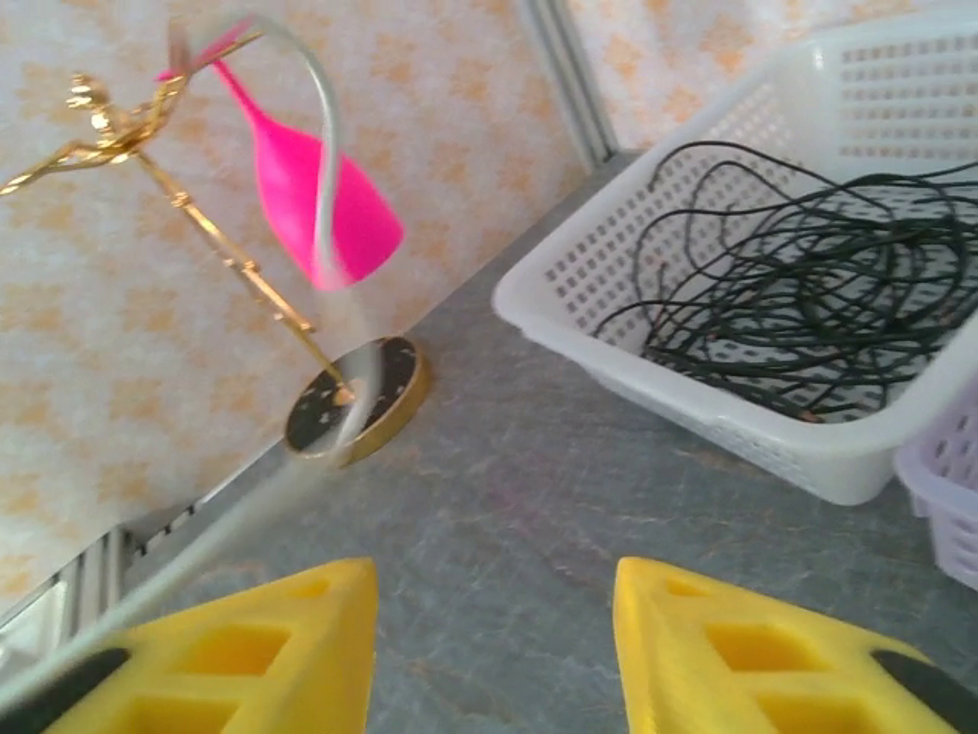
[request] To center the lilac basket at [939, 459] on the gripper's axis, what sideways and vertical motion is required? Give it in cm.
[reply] 16.9 centimetres to the right, then 6.0 centimetres down.
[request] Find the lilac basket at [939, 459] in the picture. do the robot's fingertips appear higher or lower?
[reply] Lower.
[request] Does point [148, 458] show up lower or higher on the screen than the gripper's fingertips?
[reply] Higher.
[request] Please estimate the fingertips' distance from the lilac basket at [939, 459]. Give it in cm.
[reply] 21.5 centimetres.
